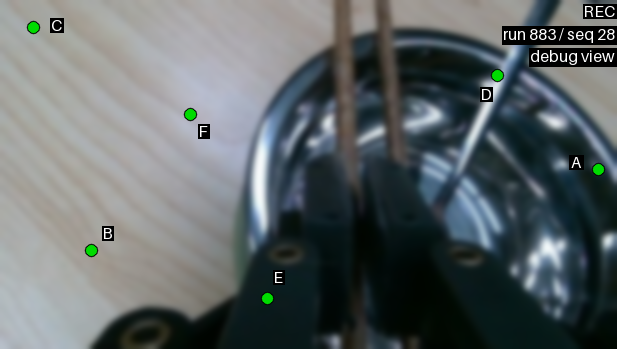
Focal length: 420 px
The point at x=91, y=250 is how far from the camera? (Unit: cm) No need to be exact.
15
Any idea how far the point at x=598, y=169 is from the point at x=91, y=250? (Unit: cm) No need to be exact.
19
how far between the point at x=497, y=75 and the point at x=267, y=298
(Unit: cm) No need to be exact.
13
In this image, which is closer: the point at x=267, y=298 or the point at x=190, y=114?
point at x=267, y=298
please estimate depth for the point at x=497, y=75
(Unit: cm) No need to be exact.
16
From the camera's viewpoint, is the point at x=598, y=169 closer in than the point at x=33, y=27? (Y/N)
Y
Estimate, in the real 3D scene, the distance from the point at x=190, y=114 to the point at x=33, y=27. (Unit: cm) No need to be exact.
8
